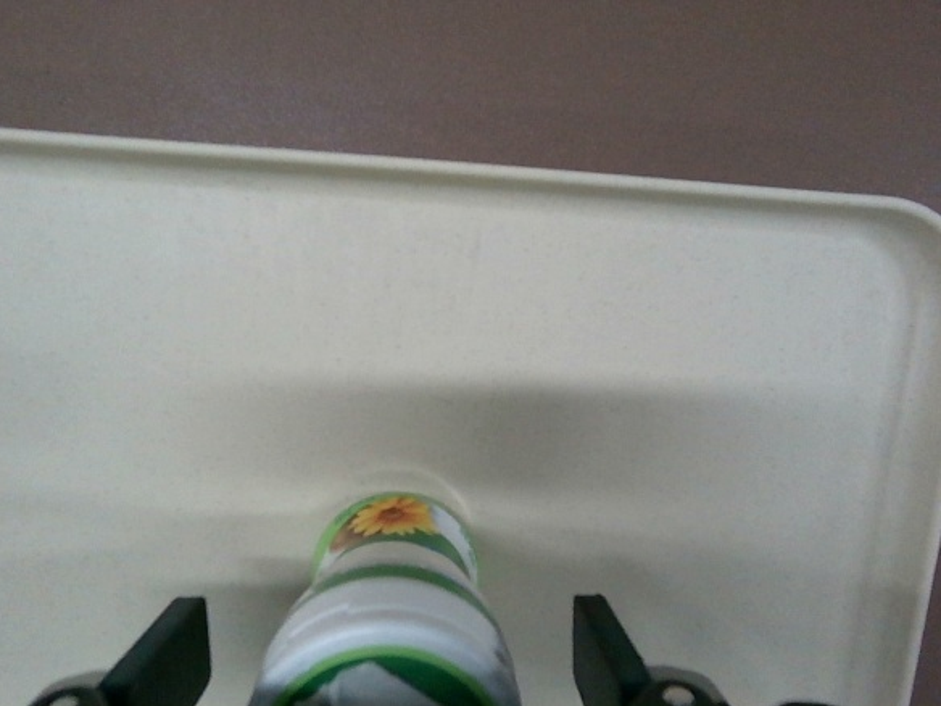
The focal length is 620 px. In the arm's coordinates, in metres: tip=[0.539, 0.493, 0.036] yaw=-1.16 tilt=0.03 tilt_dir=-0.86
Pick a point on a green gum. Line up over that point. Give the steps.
Green gum: at (390, 645)
Spot straight below the gripper: (393, 601)
Error right in the picture ≈ 0.002 m
Error up in the picture ≈ 0.011 m (measured parallel to the ground, though from here the point appears below the landing spot)
Picture right, in the arm's axes = (cos(yaw), sin(yaw)) = (cos(-1.16), sin(-1.16)) = (0.399, -0.917)
Picture up, in the arm's axes = (-sin(yaw), cos(yaw)) = (0.917, 0.399)
Move = error right × picture right + error up × picture up = 0.002 × (0.399, -0.917) + 0.011 × (0.917, 0.399) = (0.011, 0.003) m
New position = tip + move = (0.539, 0.493) + (0.011, 0.003) = (0.550, 0.496) m
Distance to move = √(0.011² + 0.003²) = 0.011 m
Lined up to begin with (within 0.02 m)? 0.011 < 0.02, so yes
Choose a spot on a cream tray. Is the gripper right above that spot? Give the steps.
Cream tray: at (153, 323)
Spot straight below the gripper: (393, 601)
Error right in the picture ≈ -0.070 m
Error up in the picture ≈ 0.070 m
Picture right, in the arm's axes = (cos(yaw), sin(yaw)) = (cos(-1.16), sin(-1.16)) = (0.399, -0.917)
Picture up, in the arm's axes = (-sin(yaw), cos(yaw)) = (0.917, 0.399)
Move = error right × picture right + error up × picture up = -0.070 × (0.399, -0.917) + 0.070 × (0.917, 0.399) = (0.036, 0.092) m
New position = tip + move = (0.539, 0.493) + (0.036, 0.092) = (0.575, 0.585) m
Distance to move = √(0.036² + 0.092²) = 0.099 m
Lined up (within 0.02 m)? 0.099 ≥ 0.02, so no
